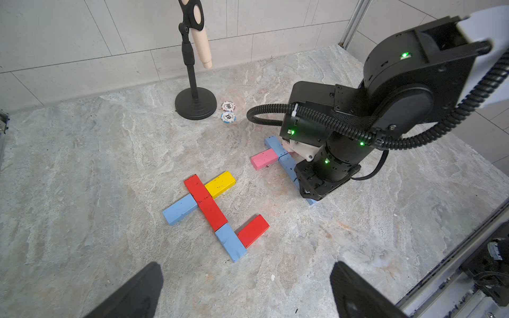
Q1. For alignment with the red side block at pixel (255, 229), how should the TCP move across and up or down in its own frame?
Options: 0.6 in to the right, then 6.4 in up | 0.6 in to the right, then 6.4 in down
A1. 0.6 in to the right, then 6.4 in down

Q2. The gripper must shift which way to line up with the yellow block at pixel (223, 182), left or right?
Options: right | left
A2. left

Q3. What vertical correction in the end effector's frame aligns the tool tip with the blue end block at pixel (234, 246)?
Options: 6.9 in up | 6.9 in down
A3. 6.9 in down

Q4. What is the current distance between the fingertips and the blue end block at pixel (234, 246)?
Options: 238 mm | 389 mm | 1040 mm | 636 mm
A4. 238 mm

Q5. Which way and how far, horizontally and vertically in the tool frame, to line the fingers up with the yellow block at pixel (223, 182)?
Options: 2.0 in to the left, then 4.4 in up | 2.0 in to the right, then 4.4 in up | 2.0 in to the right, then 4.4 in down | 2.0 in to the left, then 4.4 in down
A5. 2.0 in to the left, then 4.4 in down

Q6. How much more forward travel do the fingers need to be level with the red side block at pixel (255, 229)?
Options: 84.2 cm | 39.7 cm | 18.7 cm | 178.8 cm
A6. 18.7 cm

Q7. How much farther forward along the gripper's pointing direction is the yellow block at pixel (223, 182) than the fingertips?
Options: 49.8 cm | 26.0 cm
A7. 26.0 cm

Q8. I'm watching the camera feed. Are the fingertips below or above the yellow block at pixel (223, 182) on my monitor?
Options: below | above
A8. below

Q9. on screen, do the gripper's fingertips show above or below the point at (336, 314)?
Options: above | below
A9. above

